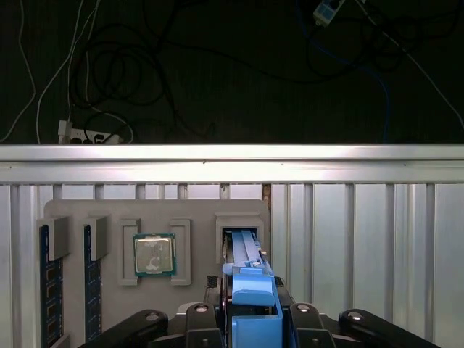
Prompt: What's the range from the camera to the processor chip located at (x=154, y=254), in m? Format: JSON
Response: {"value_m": 0.252}

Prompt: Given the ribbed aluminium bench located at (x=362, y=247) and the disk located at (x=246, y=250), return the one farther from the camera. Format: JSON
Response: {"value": "ribbed aluminium bench"}

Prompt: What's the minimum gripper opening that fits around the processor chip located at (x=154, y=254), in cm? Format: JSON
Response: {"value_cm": 3.6}

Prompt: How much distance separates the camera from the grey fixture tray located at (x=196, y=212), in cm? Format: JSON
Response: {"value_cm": 26.4}

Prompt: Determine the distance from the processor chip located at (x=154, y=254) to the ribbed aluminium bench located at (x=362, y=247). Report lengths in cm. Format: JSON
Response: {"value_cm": 19.7}

